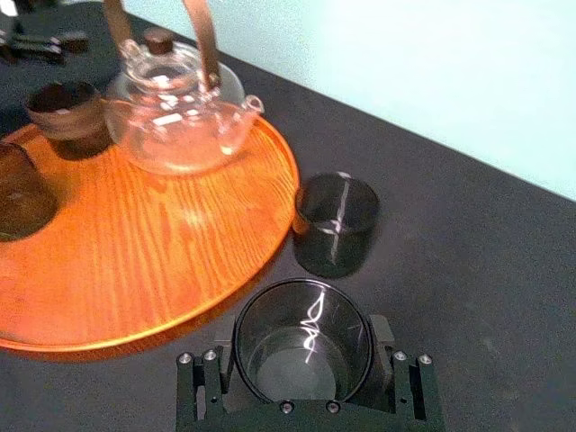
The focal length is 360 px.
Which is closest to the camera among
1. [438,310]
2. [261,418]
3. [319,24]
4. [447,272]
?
[261,418]

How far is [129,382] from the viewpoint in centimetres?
23.2

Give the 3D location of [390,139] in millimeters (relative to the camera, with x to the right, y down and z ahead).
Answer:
(118, -96, 417)

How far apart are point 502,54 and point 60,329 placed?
17.23 inches

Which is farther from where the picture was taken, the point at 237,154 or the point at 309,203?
the point at 237,154

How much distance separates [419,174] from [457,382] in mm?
214

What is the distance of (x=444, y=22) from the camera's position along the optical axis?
13.57 inches

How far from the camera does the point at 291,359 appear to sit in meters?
0.19

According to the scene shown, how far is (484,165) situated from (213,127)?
29.0cm

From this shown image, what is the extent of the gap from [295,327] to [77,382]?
153 millimetres

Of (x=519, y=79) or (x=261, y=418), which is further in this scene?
(x=519, y=79)

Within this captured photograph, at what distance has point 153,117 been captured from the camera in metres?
0.32

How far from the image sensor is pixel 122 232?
315 mm

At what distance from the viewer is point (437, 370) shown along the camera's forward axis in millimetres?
238

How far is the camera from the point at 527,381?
0.23 metres

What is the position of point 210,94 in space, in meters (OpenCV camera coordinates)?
(-0.072, -0.115, 0.319)

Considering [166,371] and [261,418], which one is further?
[166,371]

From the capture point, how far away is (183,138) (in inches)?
12.86

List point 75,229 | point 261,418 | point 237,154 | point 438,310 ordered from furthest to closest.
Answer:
point 237,154, point 75,229, point 438,310, point 261,418

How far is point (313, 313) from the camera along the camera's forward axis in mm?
198

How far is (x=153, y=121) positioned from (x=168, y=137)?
1.9 cm

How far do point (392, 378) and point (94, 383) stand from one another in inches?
7.66

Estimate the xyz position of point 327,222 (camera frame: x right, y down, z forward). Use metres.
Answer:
(0.034, 0.001, 0.324)
